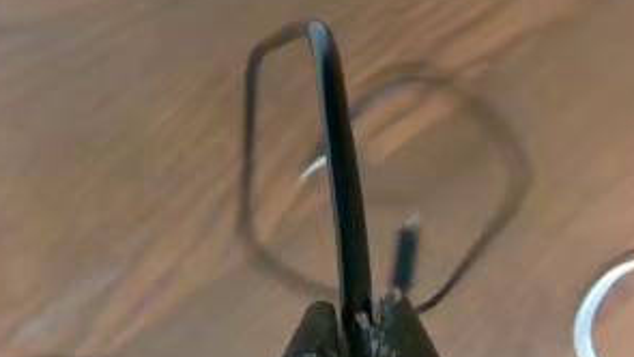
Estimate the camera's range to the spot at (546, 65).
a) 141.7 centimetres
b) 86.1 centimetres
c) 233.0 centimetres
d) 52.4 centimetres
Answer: d
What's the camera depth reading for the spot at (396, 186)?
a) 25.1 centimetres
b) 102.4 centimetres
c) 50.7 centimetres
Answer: c
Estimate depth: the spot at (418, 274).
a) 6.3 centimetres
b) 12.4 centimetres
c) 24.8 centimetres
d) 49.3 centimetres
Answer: d
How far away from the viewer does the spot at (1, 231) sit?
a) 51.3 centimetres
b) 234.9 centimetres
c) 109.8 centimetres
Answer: a
